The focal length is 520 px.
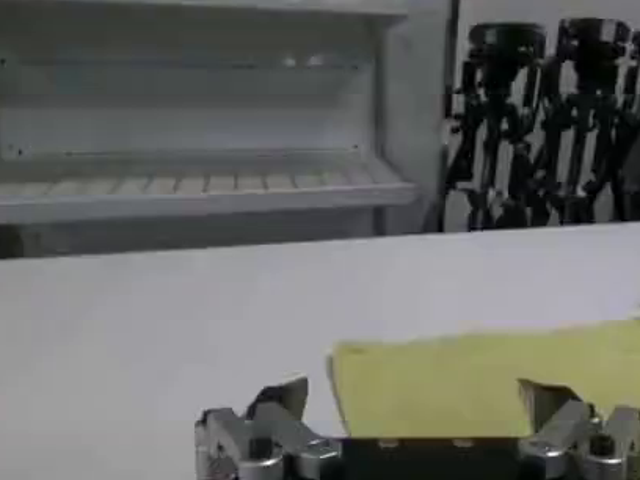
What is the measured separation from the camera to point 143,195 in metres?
1.02

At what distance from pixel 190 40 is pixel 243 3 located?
1.339 feet

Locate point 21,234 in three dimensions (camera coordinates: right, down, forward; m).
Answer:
(-0.702, -0.011, 1.321)

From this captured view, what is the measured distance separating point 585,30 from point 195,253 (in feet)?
3.58

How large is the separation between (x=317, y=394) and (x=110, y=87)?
114.0 cm

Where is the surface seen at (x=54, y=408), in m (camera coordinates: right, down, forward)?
(-0.165, 0.106, 0.340)

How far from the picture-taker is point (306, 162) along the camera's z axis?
1.26 m

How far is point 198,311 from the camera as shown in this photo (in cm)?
45.4

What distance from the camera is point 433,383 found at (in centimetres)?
34.3

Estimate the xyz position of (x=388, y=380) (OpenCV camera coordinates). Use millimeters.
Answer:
(47, 97, 349)

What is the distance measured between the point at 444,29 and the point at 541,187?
53.4cm

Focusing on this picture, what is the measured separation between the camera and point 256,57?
1296mm

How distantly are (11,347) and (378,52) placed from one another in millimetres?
1112

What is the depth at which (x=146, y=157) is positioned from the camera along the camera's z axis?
1275 mm

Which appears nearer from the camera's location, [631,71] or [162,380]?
[162,380]

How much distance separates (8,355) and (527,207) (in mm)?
1041

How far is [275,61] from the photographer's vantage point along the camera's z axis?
1304mm

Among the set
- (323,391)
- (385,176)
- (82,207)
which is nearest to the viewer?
(323,391)

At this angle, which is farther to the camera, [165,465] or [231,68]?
[231,68]

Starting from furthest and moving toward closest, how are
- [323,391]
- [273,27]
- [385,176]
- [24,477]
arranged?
[273,27] → [385,176] → [323,391] → [24,477]

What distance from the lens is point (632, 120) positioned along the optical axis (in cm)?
139.5

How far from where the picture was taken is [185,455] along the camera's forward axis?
295 mm

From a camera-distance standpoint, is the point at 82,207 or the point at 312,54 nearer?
the point at 82,207
